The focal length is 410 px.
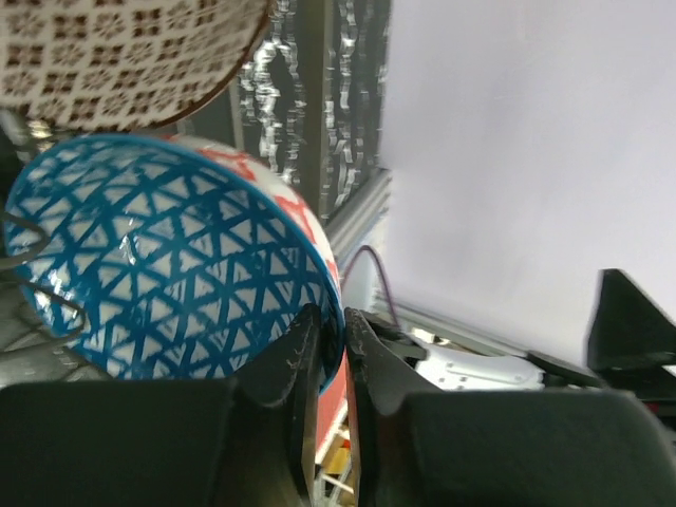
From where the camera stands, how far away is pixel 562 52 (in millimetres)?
469

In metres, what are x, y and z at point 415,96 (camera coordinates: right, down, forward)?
(0.107, -0.225, 0.575)

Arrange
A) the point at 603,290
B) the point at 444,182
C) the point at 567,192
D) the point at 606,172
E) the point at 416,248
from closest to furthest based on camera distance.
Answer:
the point at 603,290 → the point at 606,172 → the point at 567,192 → the point at 444,182 → the point at 416,248

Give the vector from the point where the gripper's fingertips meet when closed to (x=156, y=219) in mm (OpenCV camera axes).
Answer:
(-71, -35, 15)

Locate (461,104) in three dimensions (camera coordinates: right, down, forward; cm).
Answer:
(16.4, -20.8, 55.5)

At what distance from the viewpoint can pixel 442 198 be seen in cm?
65.8

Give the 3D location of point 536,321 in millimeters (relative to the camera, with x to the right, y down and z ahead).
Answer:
(345, 113, 720)

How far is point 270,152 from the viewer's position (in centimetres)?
34.4

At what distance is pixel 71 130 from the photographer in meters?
0.182

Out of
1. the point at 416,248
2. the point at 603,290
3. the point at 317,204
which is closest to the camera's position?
the point at 603,290

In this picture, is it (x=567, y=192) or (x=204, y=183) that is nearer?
(x=204, y=183)

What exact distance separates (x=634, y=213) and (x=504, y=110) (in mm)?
222

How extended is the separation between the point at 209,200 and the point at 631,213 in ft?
1.917

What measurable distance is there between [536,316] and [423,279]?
0.674 feet

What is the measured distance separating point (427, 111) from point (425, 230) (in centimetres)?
20.9

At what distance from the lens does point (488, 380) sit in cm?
47.6

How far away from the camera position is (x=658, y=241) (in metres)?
0.548

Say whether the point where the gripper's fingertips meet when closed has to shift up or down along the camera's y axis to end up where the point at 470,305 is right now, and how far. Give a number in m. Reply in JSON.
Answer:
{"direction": "down", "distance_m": 0.071}

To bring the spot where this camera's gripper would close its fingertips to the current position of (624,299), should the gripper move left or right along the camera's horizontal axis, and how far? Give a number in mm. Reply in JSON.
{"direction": "right", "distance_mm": 200}

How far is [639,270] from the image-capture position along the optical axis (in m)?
0.584

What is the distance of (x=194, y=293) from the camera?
0.563ft

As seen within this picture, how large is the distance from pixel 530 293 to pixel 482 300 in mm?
87

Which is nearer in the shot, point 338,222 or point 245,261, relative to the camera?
point 245,261

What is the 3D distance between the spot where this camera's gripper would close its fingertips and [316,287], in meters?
0.011

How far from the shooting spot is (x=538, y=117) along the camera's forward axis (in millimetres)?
523

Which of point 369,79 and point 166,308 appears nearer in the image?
point 166,308

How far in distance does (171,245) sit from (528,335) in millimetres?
725
